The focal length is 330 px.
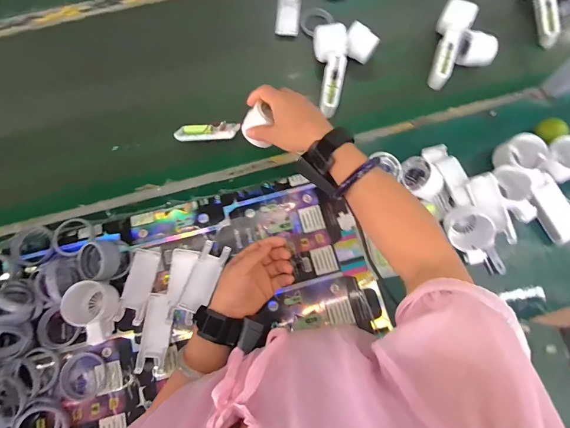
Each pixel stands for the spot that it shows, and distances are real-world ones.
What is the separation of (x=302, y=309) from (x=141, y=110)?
0.563 meters

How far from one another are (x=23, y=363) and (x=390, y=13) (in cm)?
85.2

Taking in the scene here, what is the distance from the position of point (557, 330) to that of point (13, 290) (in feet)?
4.847

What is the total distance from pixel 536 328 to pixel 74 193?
145.5 cm

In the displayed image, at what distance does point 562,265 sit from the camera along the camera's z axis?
49.0cm

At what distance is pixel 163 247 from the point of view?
51.1 cm

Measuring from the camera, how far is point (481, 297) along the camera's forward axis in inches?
11.27

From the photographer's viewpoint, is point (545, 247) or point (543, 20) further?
point (543, 20)

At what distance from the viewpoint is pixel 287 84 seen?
0.773 metres

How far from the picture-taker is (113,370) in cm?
46.7

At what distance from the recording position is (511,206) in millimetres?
497

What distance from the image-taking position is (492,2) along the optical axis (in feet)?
2.235

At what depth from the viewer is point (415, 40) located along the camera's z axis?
0.646m

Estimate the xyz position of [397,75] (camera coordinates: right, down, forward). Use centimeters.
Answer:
(21.7, -26.6, 63.7)

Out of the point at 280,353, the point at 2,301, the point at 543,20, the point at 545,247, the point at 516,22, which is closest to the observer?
the point at 280,353

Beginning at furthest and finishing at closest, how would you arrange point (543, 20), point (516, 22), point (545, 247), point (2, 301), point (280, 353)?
1. point (516, 22)
2. point (543, 20)
3. point (545, 247)
4. point (2, 301)
5. point (280, 353)

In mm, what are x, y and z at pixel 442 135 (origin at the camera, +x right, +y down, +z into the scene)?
(276, -137, 581)

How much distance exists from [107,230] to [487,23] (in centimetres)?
80.7

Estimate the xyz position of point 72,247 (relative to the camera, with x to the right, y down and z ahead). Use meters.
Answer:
(-0.321, 0.051, 0.501)

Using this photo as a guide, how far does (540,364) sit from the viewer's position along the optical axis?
3.762 feet

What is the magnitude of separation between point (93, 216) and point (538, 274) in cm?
68.1

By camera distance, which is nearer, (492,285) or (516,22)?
(492,285)

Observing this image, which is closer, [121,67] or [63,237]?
[63,237]
